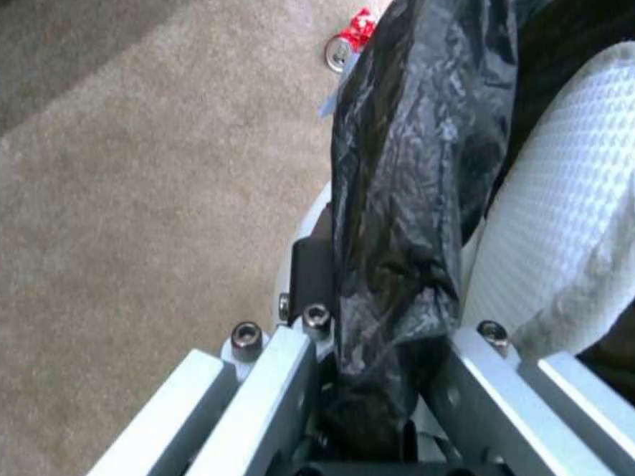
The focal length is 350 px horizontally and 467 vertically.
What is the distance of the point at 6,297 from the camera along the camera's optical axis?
14.33 inches

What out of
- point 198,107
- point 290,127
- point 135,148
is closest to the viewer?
point 135,148

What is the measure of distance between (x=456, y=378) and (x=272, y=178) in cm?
47.5

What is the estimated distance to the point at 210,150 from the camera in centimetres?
50.9

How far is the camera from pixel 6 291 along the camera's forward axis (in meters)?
0.366

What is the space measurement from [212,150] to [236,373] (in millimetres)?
460

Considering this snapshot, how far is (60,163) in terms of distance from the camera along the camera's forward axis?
0.423 metres

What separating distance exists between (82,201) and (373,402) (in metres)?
0.458

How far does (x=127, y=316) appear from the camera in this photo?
15.94 inches

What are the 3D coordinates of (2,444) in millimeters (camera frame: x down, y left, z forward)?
(149, 303, 331)

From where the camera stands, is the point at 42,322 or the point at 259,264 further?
the point at 259,264

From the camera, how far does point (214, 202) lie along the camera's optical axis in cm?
48.9

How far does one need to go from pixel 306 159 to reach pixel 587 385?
517 millimetres

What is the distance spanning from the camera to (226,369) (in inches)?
3.27

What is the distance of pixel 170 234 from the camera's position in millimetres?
452

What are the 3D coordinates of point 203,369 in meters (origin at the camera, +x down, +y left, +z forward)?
(0.023, 0.026, 0.080)

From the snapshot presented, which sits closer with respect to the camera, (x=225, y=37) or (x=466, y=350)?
(x=466, y=350)

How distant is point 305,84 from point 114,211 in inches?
13.79

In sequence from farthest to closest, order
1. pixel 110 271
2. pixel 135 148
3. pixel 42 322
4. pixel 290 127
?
pixel 290 127 → pixel 135 148 → pixel 110 271 → pixel 42 322

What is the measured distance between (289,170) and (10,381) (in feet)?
1.265

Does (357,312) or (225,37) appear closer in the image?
(357,312)

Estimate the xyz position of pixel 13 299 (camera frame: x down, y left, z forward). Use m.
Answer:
(0.049, 0.326, 0.366)

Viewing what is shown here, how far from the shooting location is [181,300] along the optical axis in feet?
1.420
